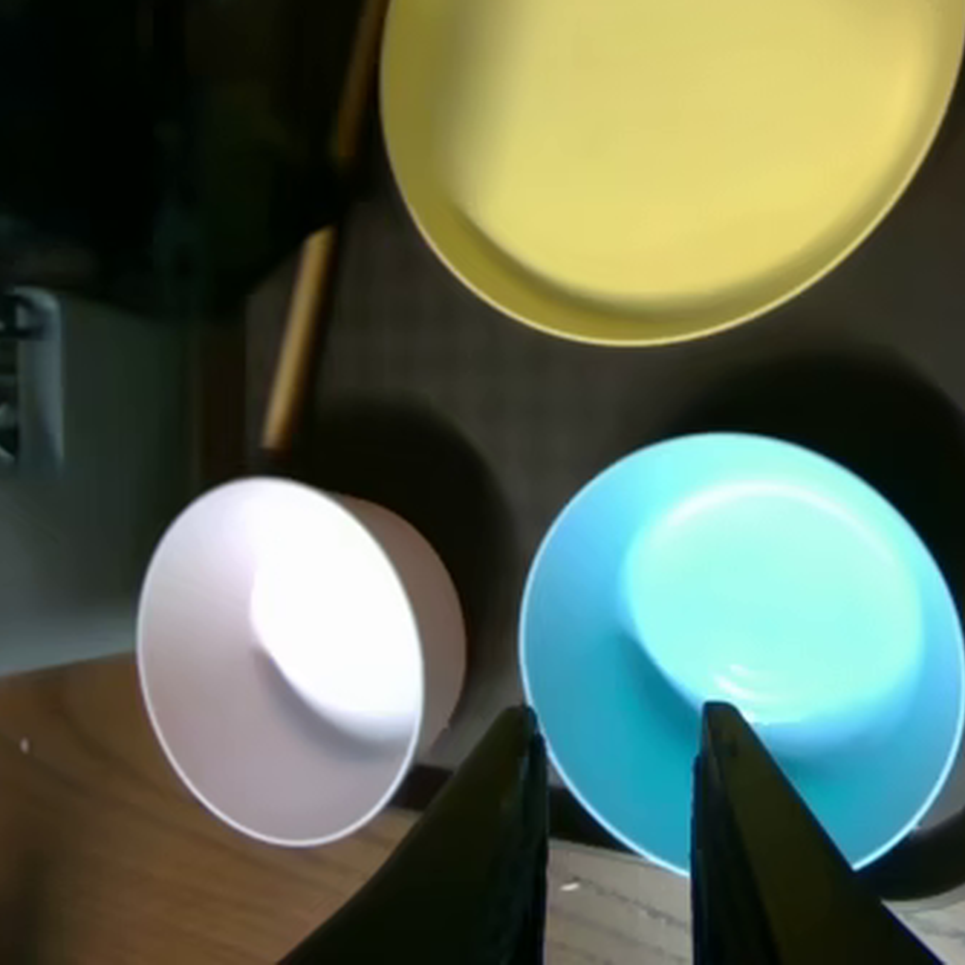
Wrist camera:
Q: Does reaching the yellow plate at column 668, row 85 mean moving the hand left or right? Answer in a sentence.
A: To grasp the yellow plate at column 668, row 85, the jaws have to slide right.
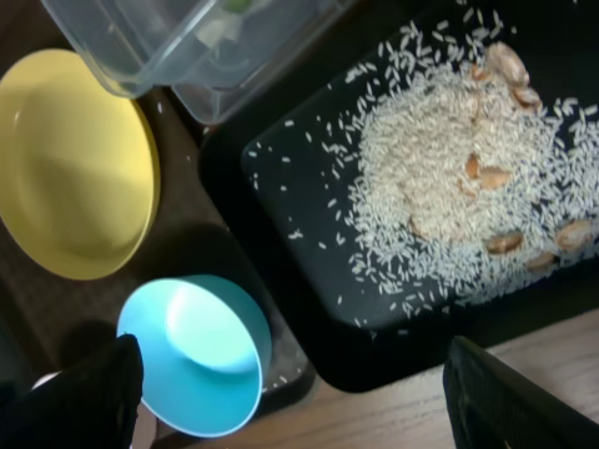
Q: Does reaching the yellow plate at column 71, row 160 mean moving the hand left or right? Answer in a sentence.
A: To grasp the yellow plate at column 71, row 160, the jaws have to slide left.
